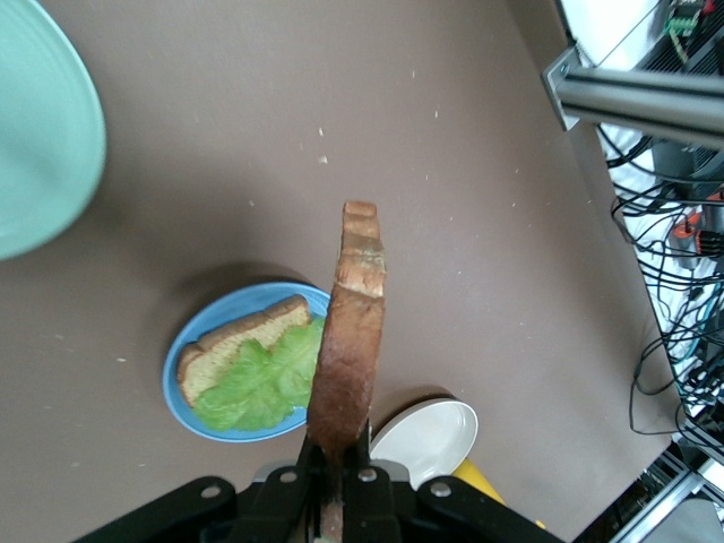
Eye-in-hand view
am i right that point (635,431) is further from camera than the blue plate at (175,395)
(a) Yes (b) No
(a) Yes

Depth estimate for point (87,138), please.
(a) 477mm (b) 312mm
(b) 312mm

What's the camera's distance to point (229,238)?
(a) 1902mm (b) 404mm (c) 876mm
(b) 404mm

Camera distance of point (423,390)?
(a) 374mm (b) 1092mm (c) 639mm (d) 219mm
(c) 639mm

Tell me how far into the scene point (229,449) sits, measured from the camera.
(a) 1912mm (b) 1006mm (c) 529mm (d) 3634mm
(c) 529mm

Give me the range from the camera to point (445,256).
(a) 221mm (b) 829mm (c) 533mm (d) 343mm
(c) 533mm

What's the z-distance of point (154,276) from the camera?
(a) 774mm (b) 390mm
(b) 390mm

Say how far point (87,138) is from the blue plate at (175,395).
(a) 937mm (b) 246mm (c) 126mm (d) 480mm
(b) 246mm

